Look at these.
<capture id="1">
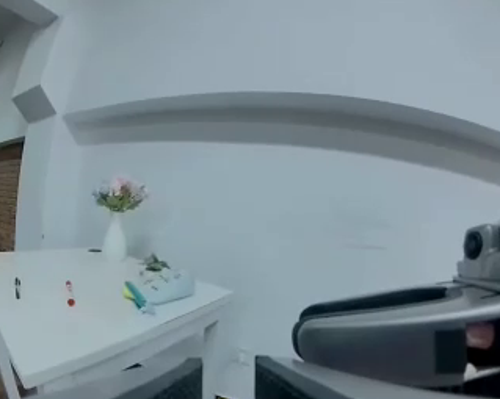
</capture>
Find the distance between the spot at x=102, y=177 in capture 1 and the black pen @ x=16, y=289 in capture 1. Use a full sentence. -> As the crow flies, the spot at x=102, y=177 in capture 1 to the black pen @ x=16, y=289 in capture 1 is 38.0 inches.
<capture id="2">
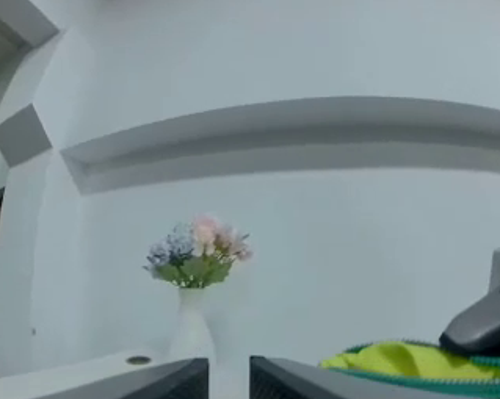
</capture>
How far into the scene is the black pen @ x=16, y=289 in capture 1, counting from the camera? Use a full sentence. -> Measured from the camera, the black pen @ x=16, y=289 in capture 1 is 15.4 inches away.
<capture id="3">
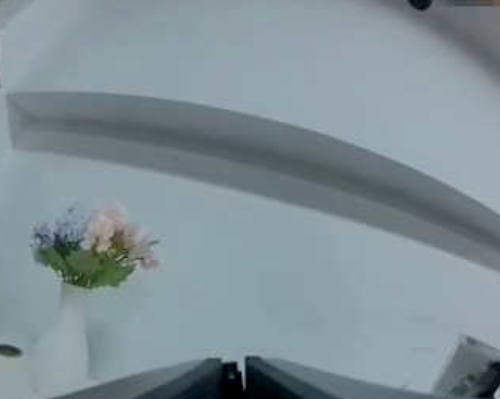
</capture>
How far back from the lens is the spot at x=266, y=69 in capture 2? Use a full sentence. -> The spot at x=266, y=69 in capture 2 sits 28.6 inches from the camera.
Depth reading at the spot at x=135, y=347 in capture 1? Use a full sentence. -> The z-distance from the camera to the spot at x=135, y=347 in capture 1 is 13.7 inches.
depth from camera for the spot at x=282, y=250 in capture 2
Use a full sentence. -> The spot at x=282, y=250 in capture 2 has a depth from the camera of 27.4 inches.
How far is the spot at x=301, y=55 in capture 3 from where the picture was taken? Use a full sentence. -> Measured from the camera, the spot at x=301, y=55 in capture 3 is 30.5 inches away.
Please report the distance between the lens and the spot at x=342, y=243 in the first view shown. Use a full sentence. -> The spot at x=342, y=243 in the first view shown sits 34.5 inches from the camera.
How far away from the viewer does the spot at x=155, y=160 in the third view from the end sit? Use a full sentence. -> The estimated depth of the spot at x=155, y=160 in the third view from the end from the camera is 45.2 inches.
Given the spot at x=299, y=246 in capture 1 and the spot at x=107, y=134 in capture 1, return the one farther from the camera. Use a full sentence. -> For the spot at x=299, y=246 in capture 1 versus the spot at x=107, y=134 in capture 1, the deeper object is the spot at x=107, y=134 in capture 1.
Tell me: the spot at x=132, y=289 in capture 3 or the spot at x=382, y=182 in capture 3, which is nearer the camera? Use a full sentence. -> Of the two, the spot at x=132, y=289 in capture 3 and the spot at x=382, y=182 in capture 3, the one nearest the camera is the spot at x=132, y=289 in capture 3.
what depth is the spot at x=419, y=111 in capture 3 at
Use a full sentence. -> The spot at x=419, y=111 in capture 3 lies at roughly 29.8 inches from the camera.
